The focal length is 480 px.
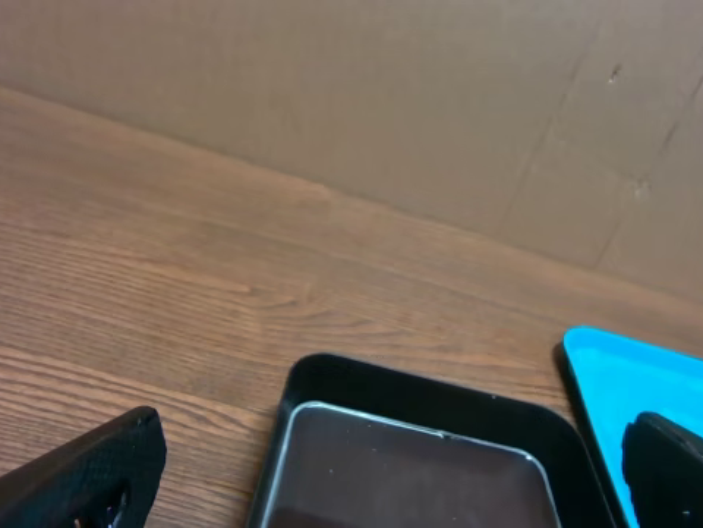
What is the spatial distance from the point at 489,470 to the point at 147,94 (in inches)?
21.34

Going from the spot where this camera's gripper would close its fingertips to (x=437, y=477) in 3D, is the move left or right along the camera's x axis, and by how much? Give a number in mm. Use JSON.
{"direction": "right", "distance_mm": 44}

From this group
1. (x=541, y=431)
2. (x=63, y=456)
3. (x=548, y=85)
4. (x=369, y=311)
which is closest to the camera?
(x=63, y=456)

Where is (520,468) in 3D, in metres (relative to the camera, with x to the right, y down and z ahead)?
(0.111, 0.134, 0.302)

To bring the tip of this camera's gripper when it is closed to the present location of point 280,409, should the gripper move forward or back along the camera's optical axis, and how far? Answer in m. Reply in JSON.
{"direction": "forward", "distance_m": 0.179}

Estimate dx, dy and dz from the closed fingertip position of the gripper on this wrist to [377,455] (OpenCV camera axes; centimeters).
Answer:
(0.8, 8.1, 19.1)

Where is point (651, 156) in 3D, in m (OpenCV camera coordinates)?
(0.361, -0.130, 0.539)

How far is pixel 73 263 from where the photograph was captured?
36.9cm

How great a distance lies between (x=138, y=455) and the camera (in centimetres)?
9.0

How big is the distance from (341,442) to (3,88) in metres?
0.596

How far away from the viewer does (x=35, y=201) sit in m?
0.421

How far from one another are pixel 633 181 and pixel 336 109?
37.3 centimetres

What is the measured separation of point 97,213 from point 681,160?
0.631 meters

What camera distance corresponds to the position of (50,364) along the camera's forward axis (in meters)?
0.290

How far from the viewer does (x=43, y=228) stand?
0.395 meters

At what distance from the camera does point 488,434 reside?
12.15 inches

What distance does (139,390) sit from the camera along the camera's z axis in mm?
289

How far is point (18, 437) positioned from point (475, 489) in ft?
0.808

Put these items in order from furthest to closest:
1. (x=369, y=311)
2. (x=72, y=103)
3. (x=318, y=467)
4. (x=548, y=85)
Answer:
(x=72, y=103) → (x=548, y=85) → (x=369, y=311) → (x=318, y=467)

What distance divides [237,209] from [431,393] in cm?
29.8

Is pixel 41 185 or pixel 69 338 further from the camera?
pixel 41 185

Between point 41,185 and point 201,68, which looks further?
point 201,68

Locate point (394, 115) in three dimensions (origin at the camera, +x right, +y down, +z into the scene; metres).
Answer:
(0.051, -0.173, 0.554)

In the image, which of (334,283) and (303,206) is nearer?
(334,283)

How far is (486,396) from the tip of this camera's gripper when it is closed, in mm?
222

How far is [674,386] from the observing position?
428mm

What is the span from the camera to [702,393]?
0.428 m
